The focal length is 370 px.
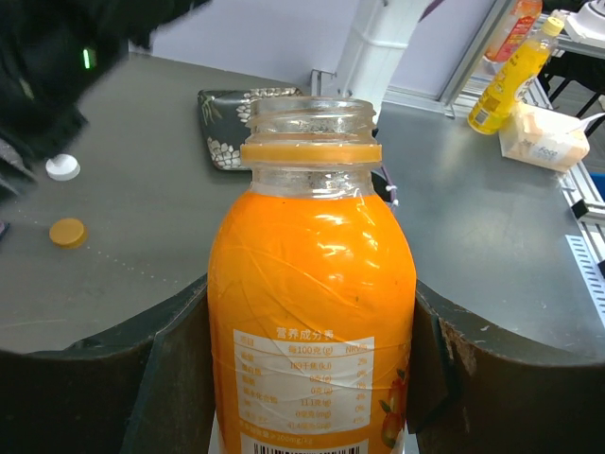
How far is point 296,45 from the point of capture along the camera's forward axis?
2.404 ft

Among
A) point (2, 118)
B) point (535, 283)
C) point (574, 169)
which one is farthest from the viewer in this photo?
point (574, 169)

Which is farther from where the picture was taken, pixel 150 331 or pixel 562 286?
pixel 562 286

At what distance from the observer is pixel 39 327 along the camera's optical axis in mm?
402

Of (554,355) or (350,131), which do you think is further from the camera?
(350,131)

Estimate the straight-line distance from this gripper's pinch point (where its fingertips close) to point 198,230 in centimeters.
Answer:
39.4

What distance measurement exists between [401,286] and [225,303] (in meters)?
0.045

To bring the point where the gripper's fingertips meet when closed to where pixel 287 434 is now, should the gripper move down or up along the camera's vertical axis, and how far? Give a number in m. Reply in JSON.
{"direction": "down", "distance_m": 0.033}

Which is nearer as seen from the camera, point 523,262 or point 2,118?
point 2,118

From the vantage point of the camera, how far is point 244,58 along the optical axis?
2.445 feet

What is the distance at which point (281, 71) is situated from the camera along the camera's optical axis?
30.49 inches

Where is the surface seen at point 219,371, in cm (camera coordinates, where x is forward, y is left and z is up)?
(10.3, 2.5, -4.0)

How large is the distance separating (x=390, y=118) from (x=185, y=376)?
72.5cm

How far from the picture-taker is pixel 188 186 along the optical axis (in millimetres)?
549

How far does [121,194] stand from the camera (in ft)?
1.705

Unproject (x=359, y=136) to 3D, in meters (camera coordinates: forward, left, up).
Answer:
(0.096, -0.014, 0.024)

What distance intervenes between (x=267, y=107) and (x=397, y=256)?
0.166ft

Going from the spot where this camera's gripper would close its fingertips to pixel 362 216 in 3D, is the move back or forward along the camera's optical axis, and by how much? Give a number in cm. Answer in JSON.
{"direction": "back", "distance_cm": 5.5}

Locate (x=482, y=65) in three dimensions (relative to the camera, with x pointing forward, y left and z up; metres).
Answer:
(0.937, -0.449, 0.414)

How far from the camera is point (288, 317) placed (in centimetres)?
8.6

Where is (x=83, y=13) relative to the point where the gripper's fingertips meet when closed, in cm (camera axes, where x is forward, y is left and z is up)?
(8.7, 14.6, 15.7)

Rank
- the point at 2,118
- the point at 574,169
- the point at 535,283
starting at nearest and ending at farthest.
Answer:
the point at 2,118, the point at 535,283, the point at 574,169

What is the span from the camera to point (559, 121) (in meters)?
0.710

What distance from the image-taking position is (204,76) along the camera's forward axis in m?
0.705

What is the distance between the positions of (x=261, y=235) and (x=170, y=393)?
43 mm

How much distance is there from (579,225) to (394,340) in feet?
2.466

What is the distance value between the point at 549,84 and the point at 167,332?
6.228 ft
